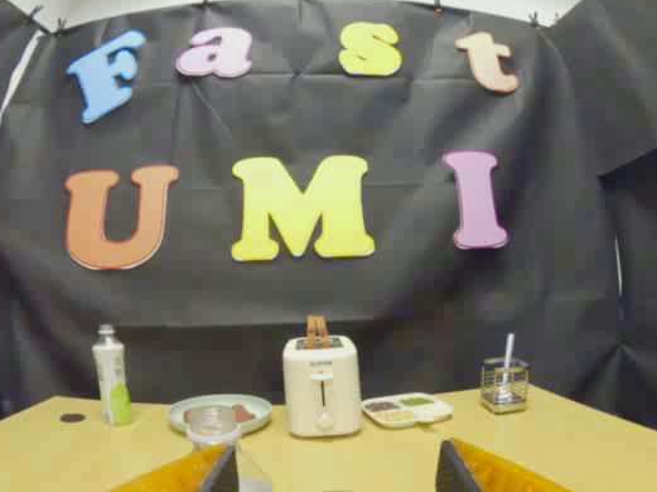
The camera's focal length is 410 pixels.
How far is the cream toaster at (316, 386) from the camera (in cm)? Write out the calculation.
Real size ≈ 12.0 cm
Opposite edges: (284, 388), (358, 384)
Size in the image = √((358 − 284)² + (388 − 384)²) = 74 px
Depth = focal length × real size / size in the image = 410 × 12.0 / 74 = 66.5 cm
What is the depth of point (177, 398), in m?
0.85
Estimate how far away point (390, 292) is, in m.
0.95
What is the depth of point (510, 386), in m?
0.69
